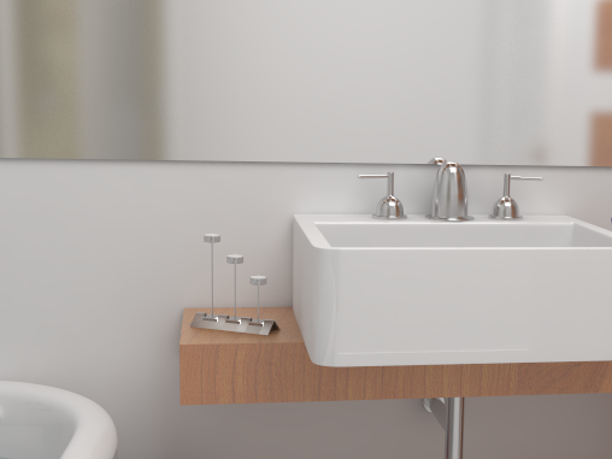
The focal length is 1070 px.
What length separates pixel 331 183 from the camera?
2.46 metres

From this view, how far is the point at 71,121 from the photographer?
93.9 inches

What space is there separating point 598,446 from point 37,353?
135 cm

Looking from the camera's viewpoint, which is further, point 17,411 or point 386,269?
point 17,411

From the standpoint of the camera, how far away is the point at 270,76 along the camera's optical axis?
2407mm

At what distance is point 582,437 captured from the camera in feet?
8.50

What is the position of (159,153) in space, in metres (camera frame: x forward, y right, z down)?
(2.41, -0.32, -0.17)

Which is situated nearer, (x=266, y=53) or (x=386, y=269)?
(x=386, y=269)

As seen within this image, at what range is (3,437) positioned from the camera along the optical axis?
2306mm

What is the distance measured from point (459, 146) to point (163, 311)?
775mm

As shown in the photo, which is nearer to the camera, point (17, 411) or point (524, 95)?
point (17, 411)

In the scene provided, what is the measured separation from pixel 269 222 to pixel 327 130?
0.25 m

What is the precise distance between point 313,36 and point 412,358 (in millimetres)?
820

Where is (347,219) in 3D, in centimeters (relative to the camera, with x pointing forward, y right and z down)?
(236, 9, -2)

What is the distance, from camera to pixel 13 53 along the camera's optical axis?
2.36 metres

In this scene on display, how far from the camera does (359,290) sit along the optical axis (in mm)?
1933

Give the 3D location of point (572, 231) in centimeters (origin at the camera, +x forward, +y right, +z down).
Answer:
(238, 60, 0)

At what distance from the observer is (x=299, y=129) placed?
2428 mm

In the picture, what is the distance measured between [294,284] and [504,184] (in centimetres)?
53

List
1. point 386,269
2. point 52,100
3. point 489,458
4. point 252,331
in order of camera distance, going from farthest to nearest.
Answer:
1. point 489,458
2. point 52,100
3. point 252,331
4. point 386,269

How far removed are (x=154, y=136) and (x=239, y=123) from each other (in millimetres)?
185

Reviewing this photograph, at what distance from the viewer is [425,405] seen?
2529 mm

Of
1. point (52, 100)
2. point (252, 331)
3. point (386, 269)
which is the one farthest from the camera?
point (52, 100)
